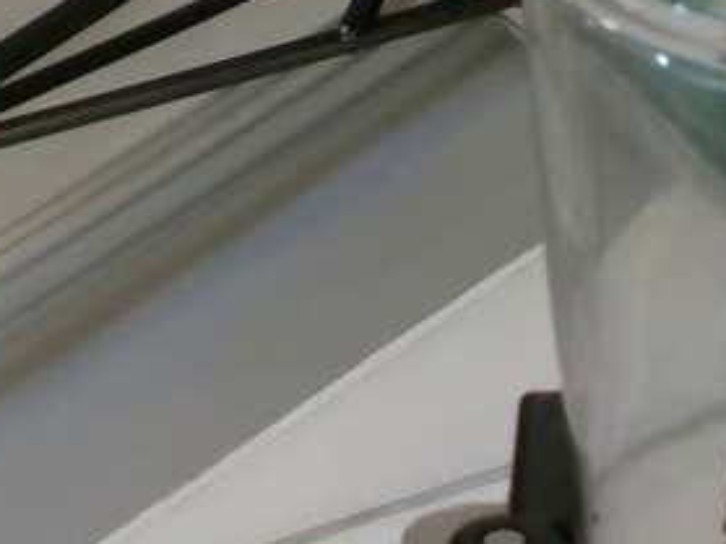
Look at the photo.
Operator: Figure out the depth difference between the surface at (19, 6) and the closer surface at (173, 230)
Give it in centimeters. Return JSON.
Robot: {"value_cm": 68.1}
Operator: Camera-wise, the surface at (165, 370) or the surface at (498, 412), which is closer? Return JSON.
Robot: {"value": "surface at (498, 412)"}
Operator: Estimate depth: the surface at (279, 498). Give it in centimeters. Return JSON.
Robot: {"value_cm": 97.0}
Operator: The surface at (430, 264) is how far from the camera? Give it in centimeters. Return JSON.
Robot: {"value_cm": 107.5}
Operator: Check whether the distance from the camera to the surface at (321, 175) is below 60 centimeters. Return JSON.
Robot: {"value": false}
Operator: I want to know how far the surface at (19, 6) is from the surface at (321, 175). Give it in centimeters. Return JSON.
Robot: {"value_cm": 81.4}
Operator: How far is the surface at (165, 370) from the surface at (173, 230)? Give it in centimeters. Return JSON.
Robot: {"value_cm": 14.0}
